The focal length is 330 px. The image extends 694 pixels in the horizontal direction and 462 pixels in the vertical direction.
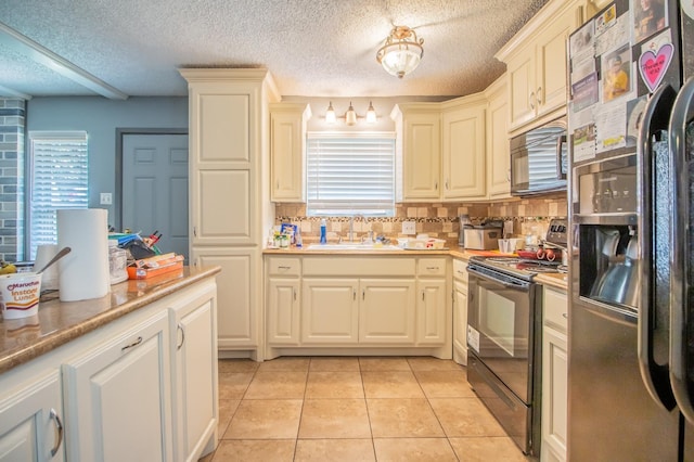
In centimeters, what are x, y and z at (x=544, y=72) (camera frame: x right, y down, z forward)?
(115, -92, 191)

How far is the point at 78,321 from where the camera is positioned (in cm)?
81

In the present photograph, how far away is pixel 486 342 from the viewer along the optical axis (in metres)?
2.03

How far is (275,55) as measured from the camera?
2498 millimetres

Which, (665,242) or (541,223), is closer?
(665,242)

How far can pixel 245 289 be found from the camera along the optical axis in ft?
8.79

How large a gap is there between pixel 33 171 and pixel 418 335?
401 cm

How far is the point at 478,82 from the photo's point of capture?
9.70 feet

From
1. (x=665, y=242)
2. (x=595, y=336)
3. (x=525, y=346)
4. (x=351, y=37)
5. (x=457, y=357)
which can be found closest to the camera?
(x=665, y=242)

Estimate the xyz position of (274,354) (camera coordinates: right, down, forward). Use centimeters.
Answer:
(-61, 104, 278)

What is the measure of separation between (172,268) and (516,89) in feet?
7.69

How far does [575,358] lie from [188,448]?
4.96 ft

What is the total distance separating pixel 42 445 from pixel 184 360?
0.62 meters

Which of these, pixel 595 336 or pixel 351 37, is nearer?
pixel 595 336

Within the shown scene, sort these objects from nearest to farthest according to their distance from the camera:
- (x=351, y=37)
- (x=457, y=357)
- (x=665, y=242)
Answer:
(x=665, y=242)
(x=351, y=37)
(x=457, y=357)

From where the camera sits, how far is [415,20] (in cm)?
206

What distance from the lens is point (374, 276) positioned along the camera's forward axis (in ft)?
8.93

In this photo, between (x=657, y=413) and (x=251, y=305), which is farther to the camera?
(x=251, y=305)

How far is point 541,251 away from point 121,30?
3056 mm

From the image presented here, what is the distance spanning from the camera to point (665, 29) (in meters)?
0.83

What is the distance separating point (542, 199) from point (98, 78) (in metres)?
3.81

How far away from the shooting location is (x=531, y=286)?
5.21 ft

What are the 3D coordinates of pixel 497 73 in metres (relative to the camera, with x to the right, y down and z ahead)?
(1.26, -1.33, 2.77)
